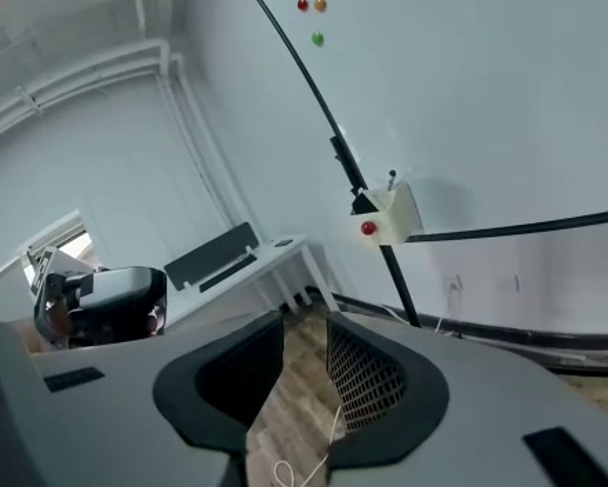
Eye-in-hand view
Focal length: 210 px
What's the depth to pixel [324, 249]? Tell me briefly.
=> Roughly 159 centimeters from the viewpoint.
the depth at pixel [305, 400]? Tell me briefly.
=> 113 centimeters or so.
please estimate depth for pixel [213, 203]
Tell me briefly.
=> Roughly 170 centimeters from the viewpoint.
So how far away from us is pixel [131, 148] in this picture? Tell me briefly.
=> Estimated at 135 centimeters.
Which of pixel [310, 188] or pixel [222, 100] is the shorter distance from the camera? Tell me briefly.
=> Closer: pixel [310, 188]
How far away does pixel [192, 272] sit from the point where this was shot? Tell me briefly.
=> Approximately 156 centimeters.
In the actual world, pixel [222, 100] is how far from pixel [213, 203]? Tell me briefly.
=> Looks like 97 centimeters.
